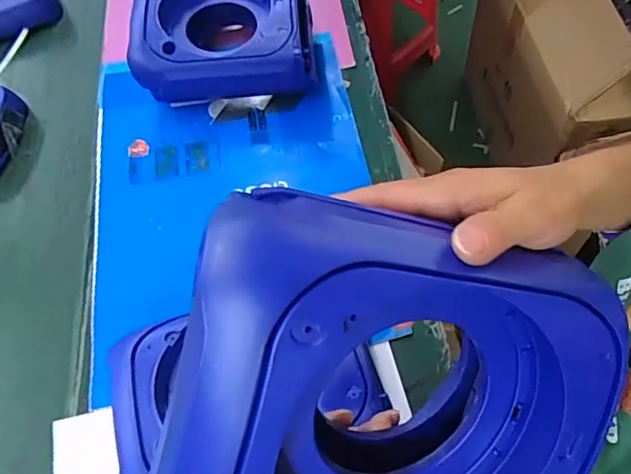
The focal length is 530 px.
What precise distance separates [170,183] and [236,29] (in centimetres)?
26.3

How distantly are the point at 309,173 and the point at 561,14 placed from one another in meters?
0.689

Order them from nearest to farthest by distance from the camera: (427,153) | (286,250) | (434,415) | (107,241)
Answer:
1. (286,250)
2. (434,415)
3. (107,241)
4. (427,153)

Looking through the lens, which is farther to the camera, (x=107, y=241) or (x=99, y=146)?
(x=99, y=146)

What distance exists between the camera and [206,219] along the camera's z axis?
686mm

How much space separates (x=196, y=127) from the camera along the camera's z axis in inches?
30.00

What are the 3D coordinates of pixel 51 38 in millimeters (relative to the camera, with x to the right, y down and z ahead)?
(-395, -308, 897)

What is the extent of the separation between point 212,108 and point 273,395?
0.610 meters

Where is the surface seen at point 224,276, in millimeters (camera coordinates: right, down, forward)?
(-33, 15, 213)

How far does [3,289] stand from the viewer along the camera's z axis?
67.2 cm

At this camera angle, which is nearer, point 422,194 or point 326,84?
point 422,194

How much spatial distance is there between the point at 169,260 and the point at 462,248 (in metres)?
0.487

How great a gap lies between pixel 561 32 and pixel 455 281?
3.214 feet

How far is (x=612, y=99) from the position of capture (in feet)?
3.026

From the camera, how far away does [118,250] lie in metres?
0.661

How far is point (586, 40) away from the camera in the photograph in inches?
37.51

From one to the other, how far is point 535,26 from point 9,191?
38.00 inches

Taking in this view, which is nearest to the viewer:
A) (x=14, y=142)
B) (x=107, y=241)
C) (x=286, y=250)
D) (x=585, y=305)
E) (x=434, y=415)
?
(x=286, y=250)

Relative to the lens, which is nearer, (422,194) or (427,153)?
(422,194)

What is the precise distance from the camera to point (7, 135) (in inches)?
29.63

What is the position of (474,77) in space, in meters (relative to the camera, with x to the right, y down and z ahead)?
(0.552, -0.544, 1.719)

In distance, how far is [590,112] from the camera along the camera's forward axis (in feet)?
3.140

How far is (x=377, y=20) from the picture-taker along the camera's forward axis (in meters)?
1.507
